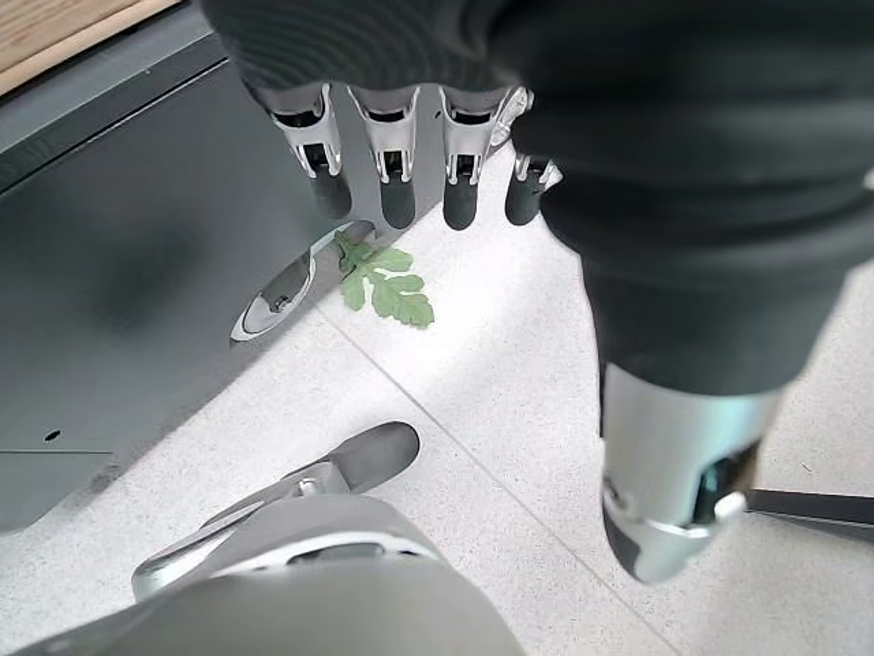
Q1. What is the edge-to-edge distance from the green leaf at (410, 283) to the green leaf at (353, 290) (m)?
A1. 0.039

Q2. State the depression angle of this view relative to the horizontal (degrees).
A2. 64

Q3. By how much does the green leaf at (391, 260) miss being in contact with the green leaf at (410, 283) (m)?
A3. 0.009

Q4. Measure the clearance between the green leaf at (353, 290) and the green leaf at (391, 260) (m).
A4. 0.021

